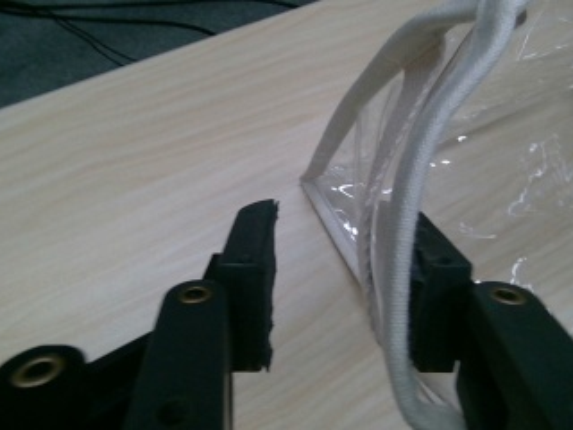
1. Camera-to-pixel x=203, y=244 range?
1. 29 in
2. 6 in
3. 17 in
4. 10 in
4.
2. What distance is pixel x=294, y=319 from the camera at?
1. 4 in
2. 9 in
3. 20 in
2.
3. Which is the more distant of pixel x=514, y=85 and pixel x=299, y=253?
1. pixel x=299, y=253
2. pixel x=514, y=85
2.
